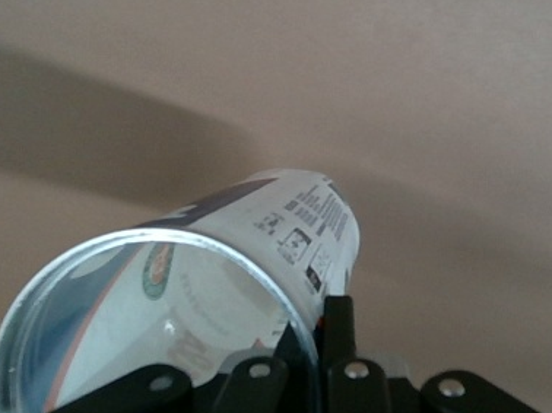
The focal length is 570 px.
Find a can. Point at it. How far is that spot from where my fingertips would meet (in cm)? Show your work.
Where the fingertips would meet: pixel (323, 351), depth ≈ 16.4 cm
Can: pixel (200, 285), depth ≈ 21.1 cm
Ahead = object depth - fingertip depth = 21.1 - 16.4 = 4.7 cm
Right of the fingertips ≈ -4.9 cm
Down from the fingertips ≈ -0.7 cm
Total distance = sqrt(ahead^2 + right^2 + down^2) = sqrt(4.7^2 + (-4.9)^2 + (-0.7)^2) = 6.8 cm
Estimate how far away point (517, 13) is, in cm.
43.1
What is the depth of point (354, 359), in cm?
12.3
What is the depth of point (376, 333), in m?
0.48
